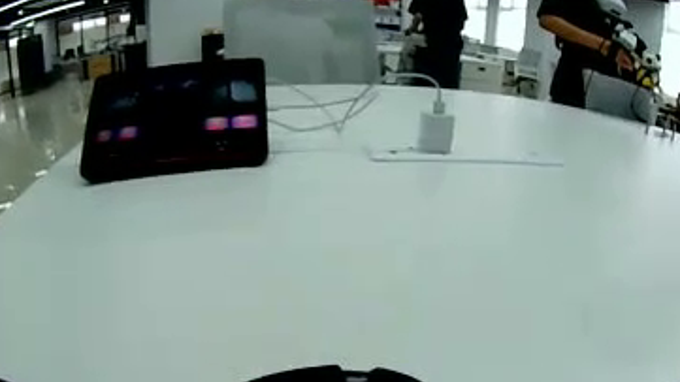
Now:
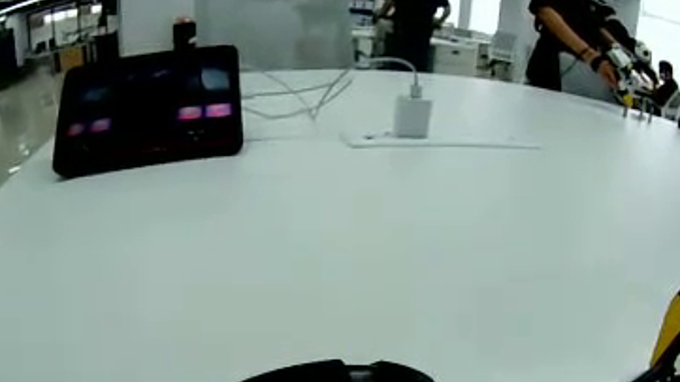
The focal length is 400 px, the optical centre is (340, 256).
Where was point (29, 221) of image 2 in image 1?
[54, 222]
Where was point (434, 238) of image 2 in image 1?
[453, 251]
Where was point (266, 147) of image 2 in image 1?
[291, 159]
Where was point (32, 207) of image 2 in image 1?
[57, 210]
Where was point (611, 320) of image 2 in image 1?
[627, 336]
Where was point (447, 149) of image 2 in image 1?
[469, 165]
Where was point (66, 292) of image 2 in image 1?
[88, 292]
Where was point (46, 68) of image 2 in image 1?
[74, 75]
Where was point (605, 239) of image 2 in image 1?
[624, 256]
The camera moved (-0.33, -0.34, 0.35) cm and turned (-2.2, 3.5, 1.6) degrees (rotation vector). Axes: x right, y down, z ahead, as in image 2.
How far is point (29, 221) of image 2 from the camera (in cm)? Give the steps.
In image 1: (54, 222)
Lens distortion: too large to triangulate
Depth ≈ 30.6 cm
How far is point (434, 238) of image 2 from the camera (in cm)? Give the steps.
In image 1: (453, 251)
Lens distortion: small
With the camera's turn undone = (453, 251) rotated by (2.2, -3.5, -1.6) degrees = (427, 233)
Disparity in x = 427 - 434 = -7 px, too small to triangulate
Depth ≈ 30.5 cm
